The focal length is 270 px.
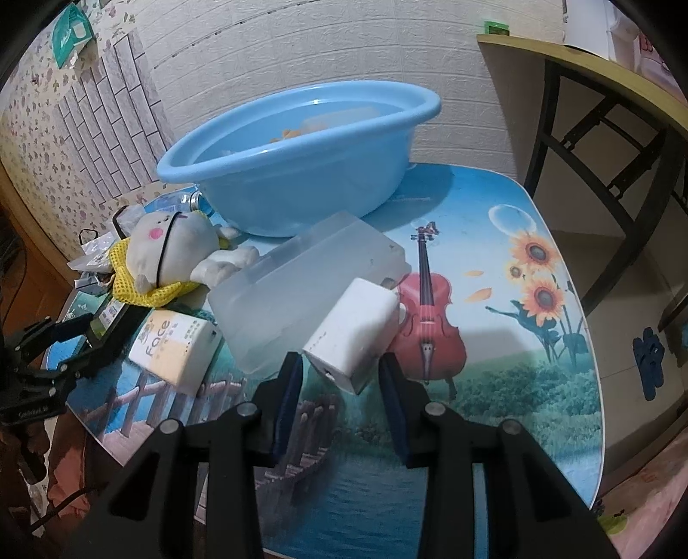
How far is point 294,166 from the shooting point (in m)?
0.137

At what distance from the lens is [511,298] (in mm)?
149

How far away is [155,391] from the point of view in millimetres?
142

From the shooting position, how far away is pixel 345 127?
0.377 ft

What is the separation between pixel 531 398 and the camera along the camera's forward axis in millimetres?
107

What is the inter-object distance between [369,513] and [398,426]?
61 millimetres

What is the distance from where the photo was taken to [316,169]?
0.145 meters

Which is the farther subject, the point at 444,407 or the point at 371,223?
the point at 371,223

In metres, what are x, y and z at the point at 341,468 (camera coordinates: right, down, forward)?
(0.000, 0.086, 0.106)

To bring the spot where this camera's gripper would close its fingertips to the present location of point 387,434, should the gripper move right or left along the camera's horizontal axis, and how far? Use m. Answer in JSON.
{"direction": "right", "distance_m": 0.021}

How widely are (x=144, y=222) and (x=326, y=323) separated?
0.568 ft

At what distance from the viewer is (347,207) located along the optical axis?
0.599ft

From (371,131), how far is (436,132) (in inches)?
25.16

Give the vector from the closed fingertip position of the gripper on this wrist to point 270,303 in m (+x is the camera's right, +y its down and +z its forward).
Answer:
(-0.039, -0.029, 0.008)

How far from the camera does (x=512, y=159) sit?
604 millimetres

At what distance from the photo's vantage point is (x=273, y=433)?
0.225 feet

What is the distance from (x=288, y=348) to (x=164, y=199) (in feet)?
0.887

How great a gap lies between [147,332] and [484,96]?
81.0 centimetres

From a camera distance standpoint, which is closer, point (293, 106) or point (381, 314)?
point (381, 314)

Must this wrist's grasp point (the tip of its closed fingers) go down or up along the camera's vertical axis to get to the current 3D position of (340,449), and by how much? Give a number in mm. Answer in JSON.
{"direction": "down", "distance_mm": 42}

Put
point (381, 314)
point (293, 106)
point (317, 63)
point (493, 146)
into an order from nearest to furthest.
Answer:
point (381, 314), point (293, 106), point (317, 63), point (493, 146)

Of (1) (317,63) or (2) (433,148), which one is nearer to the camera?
(1) (317,63)

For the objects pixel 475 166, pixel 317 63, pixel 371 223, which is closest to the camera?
pixel 371 223

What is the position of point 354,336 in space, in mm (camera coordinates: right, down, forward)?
(5, 19, 109)

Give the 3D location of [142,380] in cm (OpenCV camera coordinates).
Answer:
(-15.0, 6.8, 14.8)

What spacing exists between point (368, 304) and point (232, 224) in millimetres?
150

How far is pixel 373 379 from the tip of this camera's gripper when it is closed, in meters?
0.020
